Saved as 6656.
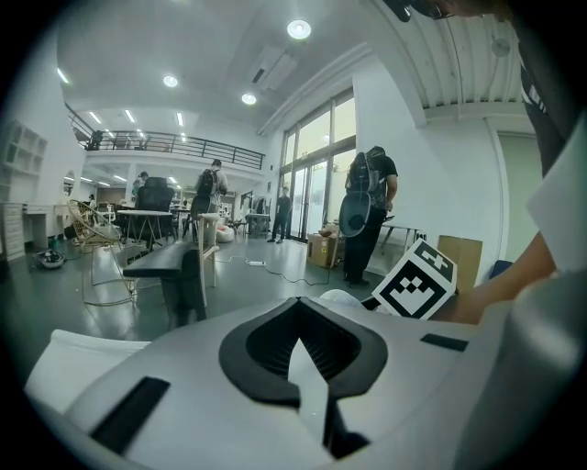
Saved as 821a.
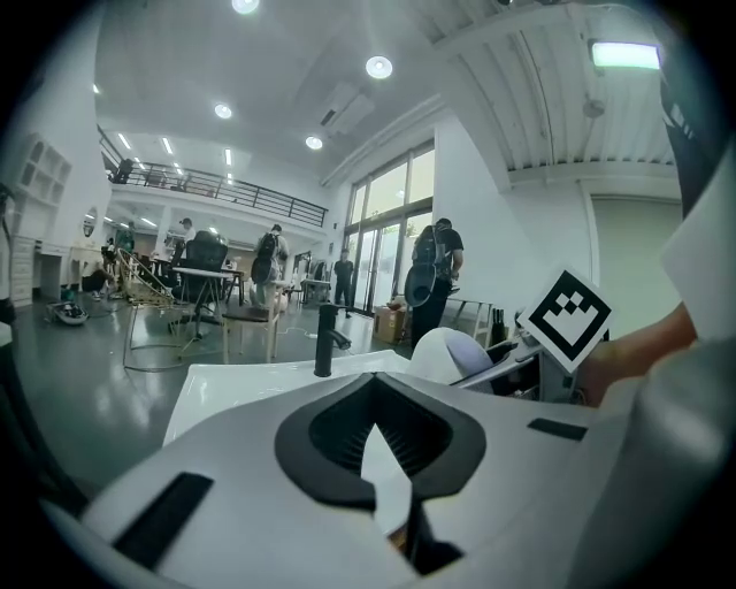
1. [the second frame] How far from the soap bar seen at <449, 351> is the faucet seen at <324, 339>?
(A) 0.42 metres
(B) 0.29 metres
B
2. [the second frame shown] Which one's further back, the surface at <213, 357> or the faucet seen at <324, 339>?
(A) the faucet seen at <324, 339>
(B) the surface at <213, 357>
B
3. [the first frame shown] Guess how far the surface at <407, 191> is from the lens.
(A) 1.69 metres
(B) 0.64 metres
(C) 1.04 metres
A
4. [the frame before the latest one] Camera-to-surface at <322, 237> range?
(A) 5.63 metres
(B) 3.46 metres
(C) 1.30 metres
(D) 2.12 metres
D
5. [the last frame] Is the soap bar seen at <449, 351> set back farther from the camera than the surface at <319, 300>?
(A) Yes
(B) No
B
